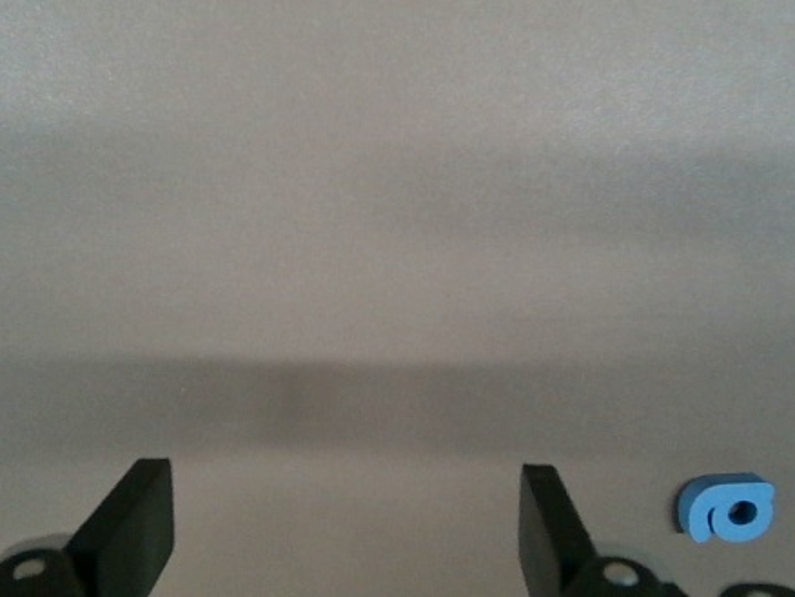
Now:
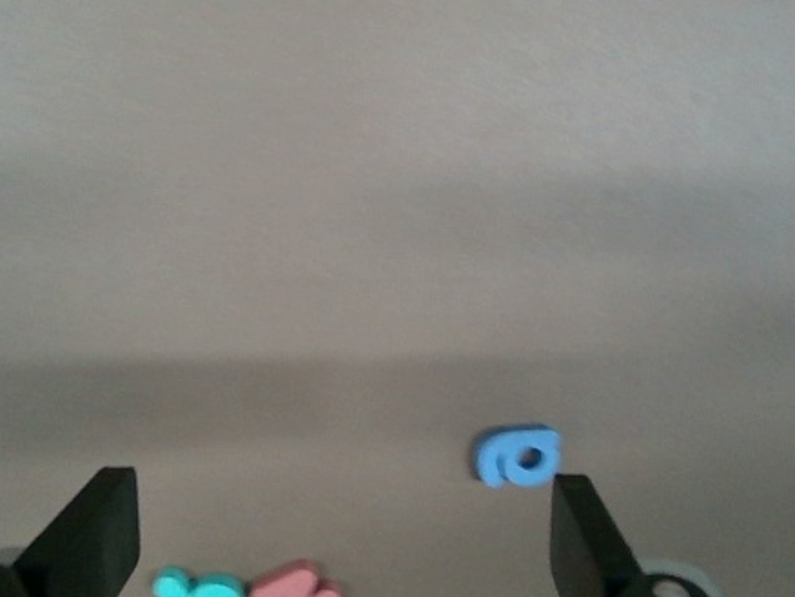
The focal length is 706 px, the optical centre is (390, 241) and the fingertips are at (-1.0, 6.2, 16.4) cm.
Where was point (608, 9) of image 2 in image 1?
out of view
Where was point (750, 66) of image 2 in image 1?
out of view
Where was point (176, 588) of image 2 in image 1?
out of view
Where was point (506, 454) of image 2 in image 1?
[714, 506]
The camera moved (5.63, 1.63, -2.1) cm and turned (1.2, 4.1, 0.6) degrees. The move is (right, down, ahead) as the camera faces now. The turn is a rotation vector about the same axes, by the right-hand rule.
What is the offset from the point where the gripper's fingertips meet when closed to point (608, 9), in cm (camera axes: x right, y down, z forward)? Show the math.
Match in image 1: out of view, so can't triangulate
Estimated depth ≈ 27.6 cm
Right of the camera = (x − centre x) × depth ÷ focal length = (608 − 390) × 27.6 ÷ 706 = 8.5 cm
Down from the camera = (y − centre y) × depth ÷ focal length = (9 − 241) × 27.6 ÷ 706 = -9.1 cm
From the fingertips = (right, down, depth) − fingertips = (8.5, -9.1, 27.6) − (-1.0, 6.2, 16.4) = (9.5, -15.3, 11.2) cm
Between the fingers? no
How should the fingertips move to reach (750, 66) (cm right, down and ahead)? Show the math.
Match in image 1: out of view, so can't triangulate
Estimated depth ≈ 28.9 cm
Right of the camera ≈ 14.9 cm
Down from the camera ≈ -7.3 cm
From the fingertips = (right, down, depth) − fingertips = (14.9, -7.3, 28.9) − (-1.0, 6.2, 16.4) = (15.9, -13.5, 12.5) cm
Between the fingers? no
